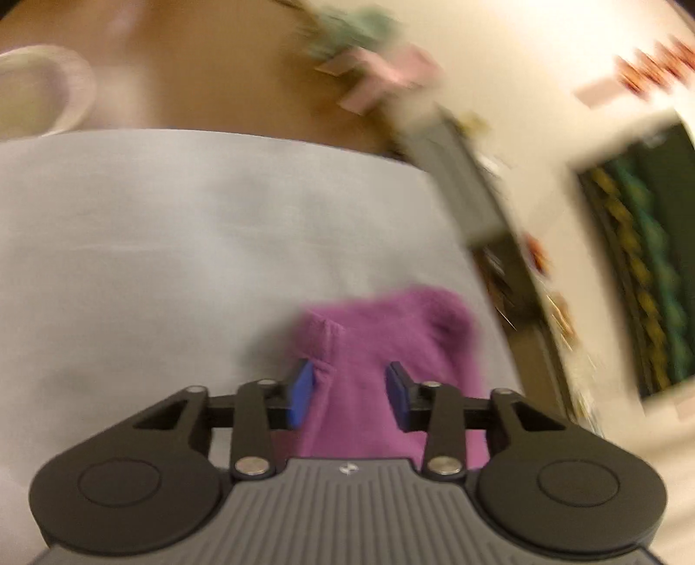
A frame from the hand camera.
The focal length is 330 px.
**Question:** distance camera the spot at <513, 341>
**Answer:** 51.9 inches

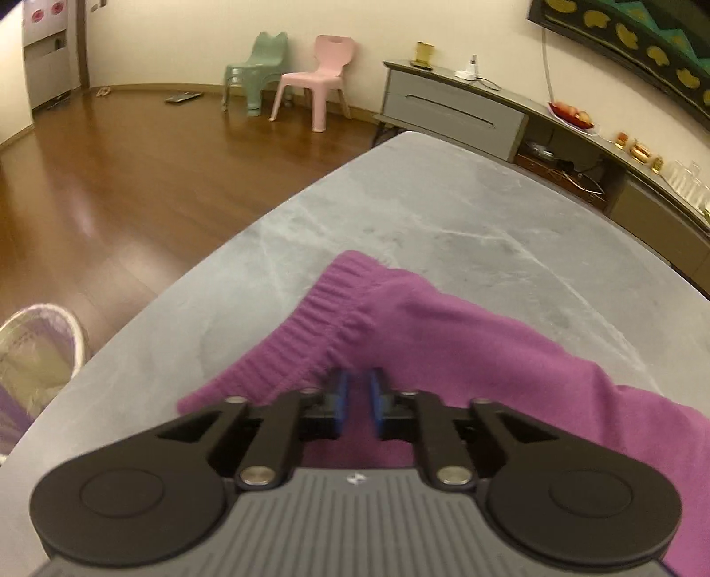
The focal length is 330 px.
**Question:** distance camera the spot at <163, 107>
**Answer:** 69.0 inches

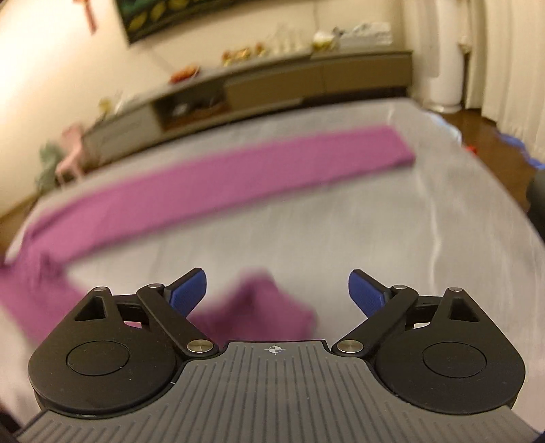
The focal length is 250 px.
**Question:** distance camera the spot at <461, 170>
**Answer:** 11.5 inches

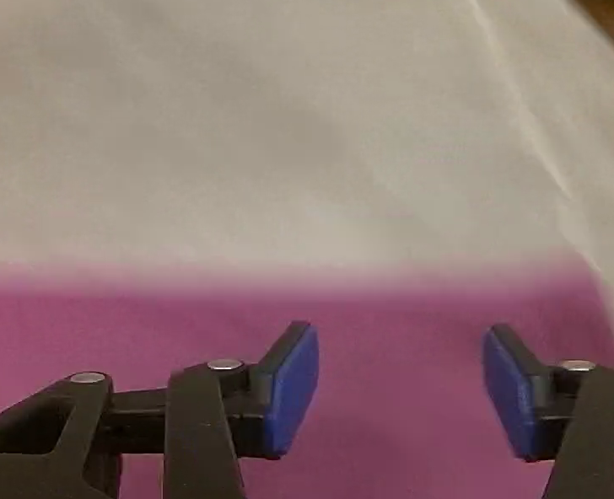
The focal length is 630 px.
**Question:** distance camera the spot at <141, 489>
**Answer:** 6.2 inches

